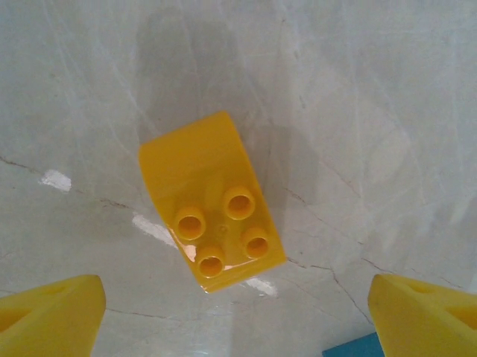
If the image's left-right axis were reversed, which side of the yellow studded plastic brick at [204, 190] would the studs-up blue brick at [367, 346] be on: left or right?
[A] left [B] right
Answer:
[A]
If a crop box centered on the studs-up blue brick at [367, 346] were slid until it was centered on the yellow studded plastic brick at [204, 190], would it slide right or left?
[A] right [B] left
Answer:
[B]
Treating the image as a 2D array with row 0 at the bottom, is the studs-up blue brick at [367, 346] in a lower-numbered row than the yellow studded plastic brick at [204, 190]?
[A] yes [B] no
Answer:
[A]
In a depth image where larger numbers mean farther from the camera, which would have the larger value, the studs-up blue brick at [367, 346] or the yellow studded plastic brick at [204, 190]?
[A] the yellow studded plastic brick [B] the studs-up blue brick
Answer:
[B]
